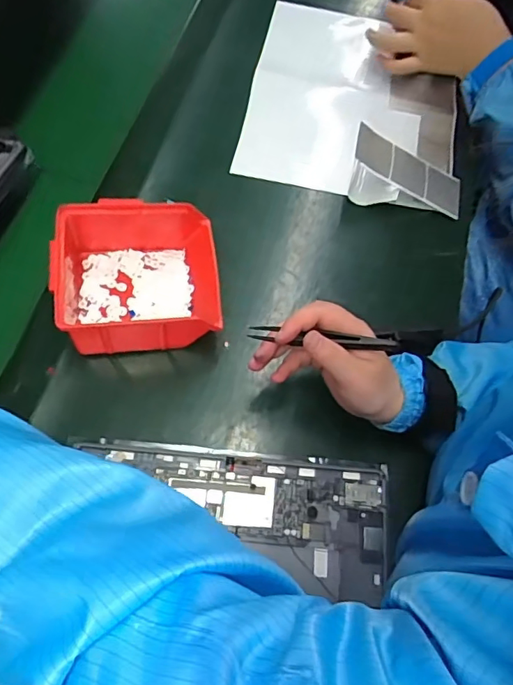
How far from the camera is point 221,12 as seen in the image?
64.5cm

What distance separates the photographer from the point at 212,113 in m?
0.591

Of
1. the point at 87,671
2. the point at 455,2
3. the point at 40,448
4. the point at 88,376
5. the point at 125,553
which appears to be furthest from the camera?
the point at 455,2

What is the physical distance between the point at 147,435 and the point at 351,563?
0.650ft

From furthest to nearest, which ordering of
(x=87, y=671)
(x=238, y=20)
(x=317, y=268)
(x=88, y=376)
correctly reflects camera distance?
(x=238, y=20), (x=317, y=268), (x=88, y=376), (x=87, y=671)

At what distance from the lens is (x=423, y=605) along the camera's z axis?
0.173 m

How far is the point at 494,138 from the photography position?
1.845ft

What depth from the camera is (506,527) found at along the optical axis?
0.539ft

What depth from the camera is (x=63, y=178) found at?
0.570 m

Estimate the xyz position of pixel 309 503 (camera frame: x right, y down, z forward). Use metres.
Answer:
(0.042, 0.128, 0.399)

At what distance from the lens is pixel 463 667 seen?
0.145 m

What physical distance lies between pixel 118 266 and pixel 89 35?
0.502 metres

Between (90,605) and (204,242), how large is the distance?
0.360m

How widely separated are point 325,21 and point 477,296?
0.411 metres

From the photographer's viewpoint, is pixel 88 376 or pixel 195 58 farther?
pixel 195 58

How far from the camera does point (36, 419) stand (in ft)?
1.441

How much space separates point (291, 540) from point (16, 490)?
0.681ft

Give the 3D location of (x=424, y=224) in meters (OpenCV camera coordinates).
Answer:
(0.182, -0.128, 0.554)

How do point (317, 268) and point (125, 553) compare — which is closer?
point (125, 553)

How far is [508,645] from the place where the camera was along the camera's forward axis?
0.511 feet

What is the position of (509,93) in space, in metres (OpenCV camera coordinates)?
(0.262, -0.258, 0.532)

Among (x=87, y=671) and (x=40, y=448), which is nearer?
(x=87, y=671)

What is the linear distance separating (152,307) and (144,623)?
1.044ft
